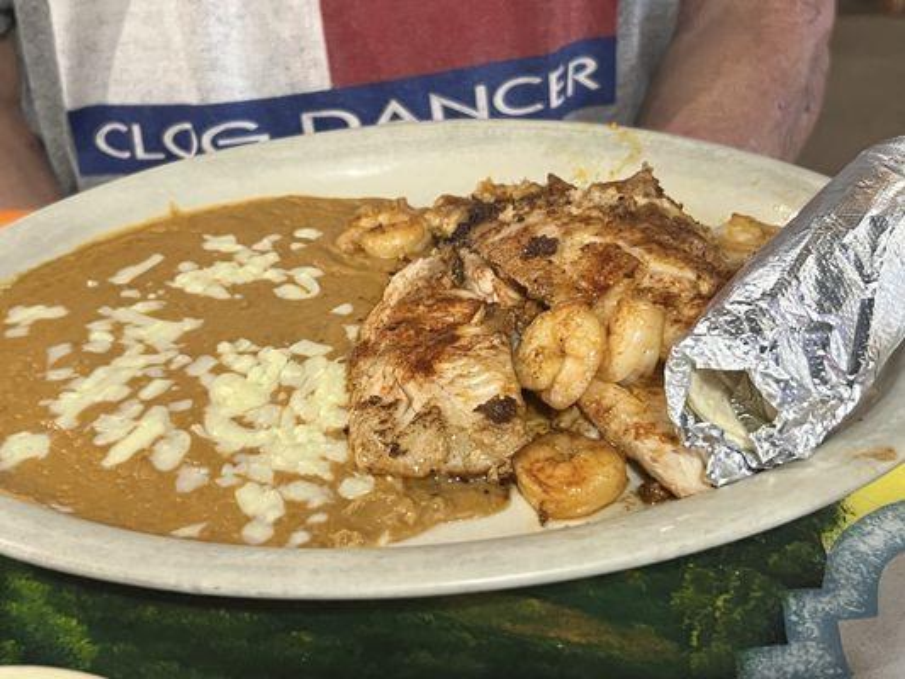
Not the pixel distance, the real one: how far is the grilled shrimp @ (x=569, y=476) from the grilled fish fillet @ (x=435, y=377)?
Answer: Around 64 millimetres
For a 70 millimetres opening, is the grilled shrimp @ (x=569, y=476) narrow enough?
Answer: Yes
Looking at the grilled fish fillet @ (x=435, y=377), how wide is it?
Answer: Around 79 millimetres
